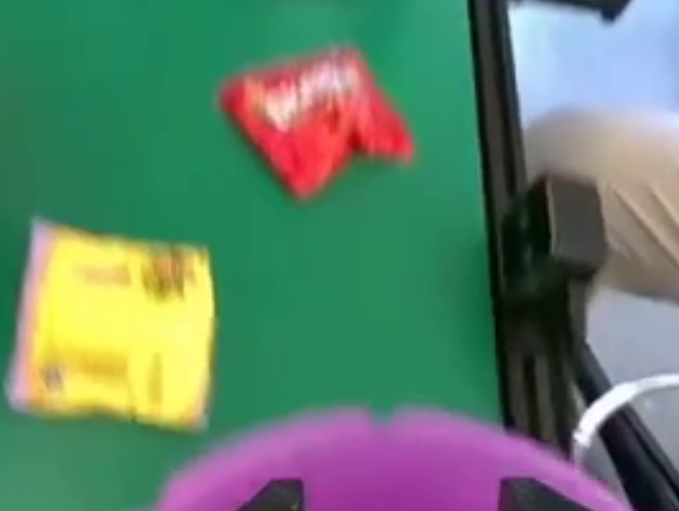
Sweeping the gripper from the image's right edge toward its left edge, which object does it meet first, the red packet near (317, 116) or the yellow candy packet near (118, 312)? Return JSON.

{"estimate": "the red packet"}

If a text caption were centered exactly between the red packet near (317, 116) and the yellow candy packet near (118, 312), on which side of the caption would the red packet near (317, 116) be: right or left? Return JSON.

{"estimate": "right"}

